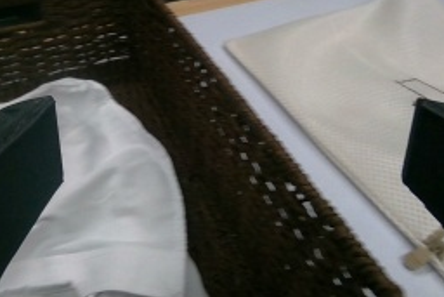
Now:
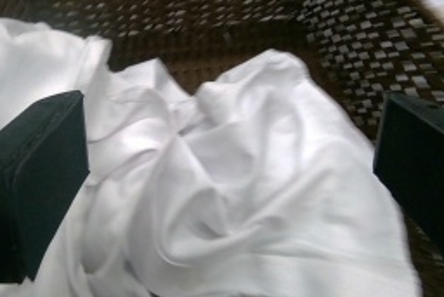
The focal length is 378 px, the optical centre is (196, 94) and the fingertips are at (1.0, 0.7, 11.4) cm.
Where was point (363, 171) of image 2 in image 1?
[153, 166]
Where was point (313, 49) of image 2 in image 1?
[142, 80]
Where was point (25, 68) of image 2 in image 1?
out of view
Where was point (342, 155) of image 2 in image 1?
[132, 156]
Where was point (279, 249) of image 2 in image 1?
[67, 248]
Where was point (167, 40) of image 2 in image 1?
[6, 92]
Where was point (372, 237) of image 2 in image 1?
[154, 221]
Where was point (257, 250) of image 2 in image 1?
[42, 253]
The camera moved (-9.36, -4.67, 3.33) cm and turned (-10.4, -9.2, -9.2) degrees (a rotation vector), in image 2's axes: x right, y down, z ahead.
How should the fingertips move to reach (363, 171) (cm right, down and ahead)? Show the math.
In image 1: (153, 166)
Lens distortion: small
Corrected for the turn = (153, 166) rotated by (10.4, 9.2, 9.2) degrees = (209, 94)
Shift in x = 209 - 363 = -154 px
Pixels from centre = 209 - 196 = 13 px
Depth = (focal length · move right - pixels from centre · move ahead) / shift = (378 · (-9.36) - 13 · 3.33) / (-154) = (-3538.08 - 43.29) / (-154) = -3581.37 / (-154) = 23.3 cm
Right of the camera = (x - centre x) · depth / focal length = (363 - 196) · 23.3 / 378 = 10.3 cm
Down from the camera = (y - centre y) · depth / focal length = (171 - 94) · 23.3 / 378 = 4.7 cm
From the fingertips = (right, down, depth) - fingertips = (10.3, 4.7, 23.3) - (1.0, 0.7, 11.4) = (9.3, 4.0, 11.9) cm
Between the fingers? no
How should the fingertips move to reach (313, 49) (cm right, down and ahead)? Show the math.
In image 1: (142, 80)
Lens distortion: small
Corrected for the turn = (142, 80) rotated by (10.4, 9.2, 9.2) degrees = (211, 7)
Shift in x = 211 - 313 = -102 px
Pixels from centre = 211 - 196 = 15 px
Depth = (focal length · move right - pixels from centre · move ahead) / shift = (378 · (-9.36) - 15 · 3.33) / (-102) = (-3538.08 - 49.95) / (-102) = -3588.03 / (-102) = 35.2 cm
Right of the camera = (x - centre x) · depth / focal length = (313 - 196) · 35.2 / 378 = 10.9 cm
Down from the camera = (y - centre y) · depth / focal length = (49 - 94) · 35.2 / 378 = -4.2 cm
From the fingertips = (right, down, depth) - fingertips = (10.9, -4.2, 35.2) - (1.0, 0.7, 11.4) = (9.9, -4.9, 23.8) cm
Between the fingers? no
